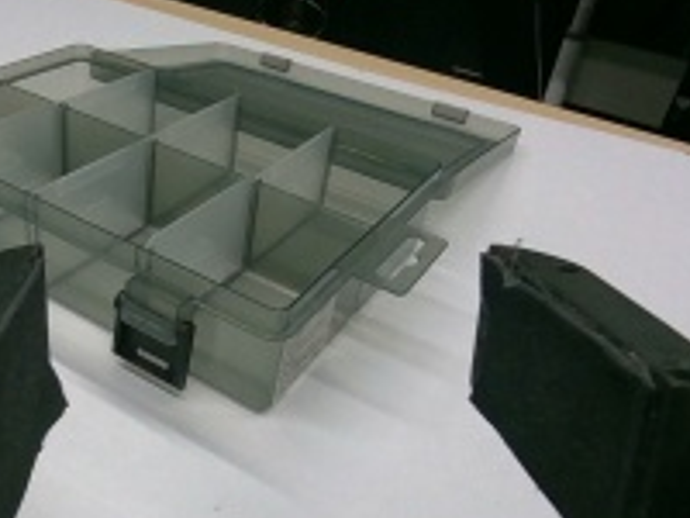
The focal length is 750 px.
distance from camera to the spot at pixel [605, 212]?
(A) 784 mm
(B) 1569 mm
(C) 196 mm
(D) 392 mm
(D) 392 mm
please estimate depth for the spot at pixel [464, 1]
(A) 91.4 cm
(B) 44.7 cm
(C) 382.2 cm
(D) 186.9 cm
(D) 186.9 cm
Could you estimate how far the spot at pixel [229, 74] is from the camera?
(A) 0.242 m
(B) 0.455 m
(B) 0.455 m
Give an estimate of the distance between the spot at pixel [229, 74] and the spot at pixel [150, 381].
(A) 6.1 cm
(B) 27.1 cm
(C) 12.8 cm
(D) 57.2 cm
(B) 27.1 cm
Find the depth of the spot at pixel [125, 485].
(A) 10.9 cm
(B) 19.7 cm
(B) 19.7 cm
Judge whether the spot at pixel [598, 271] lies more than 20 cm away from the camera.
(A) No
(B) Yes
(B) Yes
